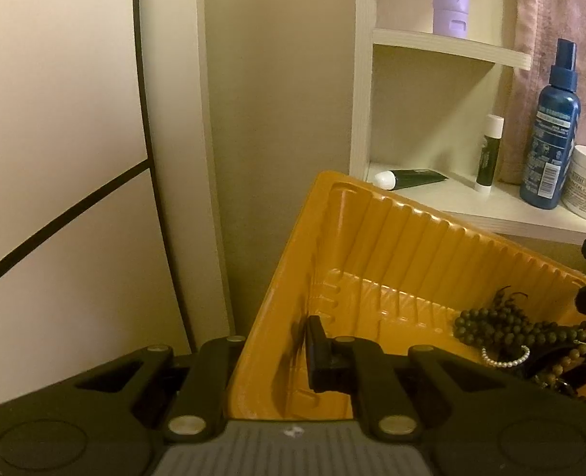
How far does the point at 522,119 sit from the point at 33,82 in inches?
16.80

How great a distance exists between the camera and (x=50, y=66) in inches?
8.11

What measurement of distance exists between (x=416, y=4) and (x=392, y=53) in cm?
6.3

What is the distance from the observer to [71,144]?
25.4cm

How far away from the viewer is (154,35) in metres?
0.318

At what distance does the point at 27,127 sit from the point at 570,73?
0.438 meters

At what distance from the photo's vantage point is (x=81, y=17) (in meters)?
0.214

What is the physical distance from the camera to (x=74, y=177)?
26.8 cm

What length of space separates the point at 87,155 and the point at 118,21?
0.420 feet

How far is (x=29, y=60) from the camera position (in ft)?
0.608

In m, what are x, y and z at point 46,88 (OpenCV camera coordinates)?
(-0.192, -0.116, 0.210)

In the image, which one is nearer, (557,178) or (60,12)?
(60,12)

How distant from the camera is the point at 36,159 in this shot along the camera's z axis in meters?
0.222

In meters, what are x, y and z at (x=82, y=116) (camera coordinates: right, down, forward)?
(-0.182, -0.105, 0.256)

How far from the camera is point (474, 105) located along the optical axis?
0.299 metres

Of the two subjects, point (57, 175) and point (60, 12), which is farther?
point (57, 175)
